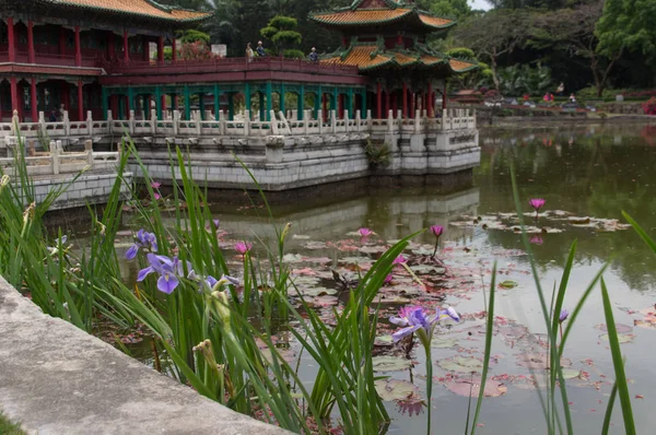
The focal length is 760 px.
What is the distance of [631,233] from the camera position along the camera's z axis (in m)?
12.2

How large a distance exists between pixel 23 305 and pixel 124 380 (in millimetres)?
1256

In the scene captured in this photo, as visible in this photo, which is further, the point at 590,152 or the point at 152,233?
the point at 590,152

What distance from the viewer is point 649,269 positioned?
977 cm

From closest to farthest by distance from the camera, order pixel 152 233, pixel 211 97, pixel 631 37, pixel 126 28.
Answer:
pixel 152 233
pixel 126 28
pixel 211 97
pixel 631 37

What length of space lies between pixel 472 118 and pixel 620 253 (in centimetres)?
1272

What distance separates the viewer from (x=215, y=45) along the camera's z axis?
47.1 metres

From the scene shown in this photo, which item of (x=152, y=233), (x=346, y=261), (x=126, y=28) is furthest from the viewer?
(x=126, y=28)

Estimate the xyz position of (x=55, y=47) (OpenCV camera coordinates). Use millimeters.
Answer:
(-7789, -4854, 21625)

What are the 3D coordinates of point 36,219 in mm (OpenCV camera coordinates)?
(-1896, 11, 4930)

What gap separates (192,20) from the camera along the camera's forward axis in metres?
23.9

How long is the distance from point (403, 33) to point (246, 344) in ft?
69.0

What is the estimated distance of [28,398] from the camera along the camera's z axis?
107 inches

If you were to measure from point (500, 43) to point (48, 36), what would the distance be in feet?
133

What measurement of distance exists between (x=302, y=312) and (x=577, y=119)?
46123mm

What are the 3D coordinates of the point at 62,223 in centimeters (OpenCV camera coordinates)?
(-459, 10, 1311)

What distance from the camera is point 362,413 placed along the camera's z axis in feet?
9.62

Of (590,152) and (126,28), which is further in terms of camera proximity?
(590,152)

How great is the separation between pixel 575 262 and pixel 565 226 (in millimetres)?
2793

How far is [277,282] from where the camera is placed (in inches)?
153

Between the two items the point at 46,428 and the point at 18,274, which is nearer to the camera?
the point at 46,428

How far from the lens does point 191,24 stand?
24219mm

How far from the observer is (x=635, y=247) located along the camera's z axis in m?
11.0
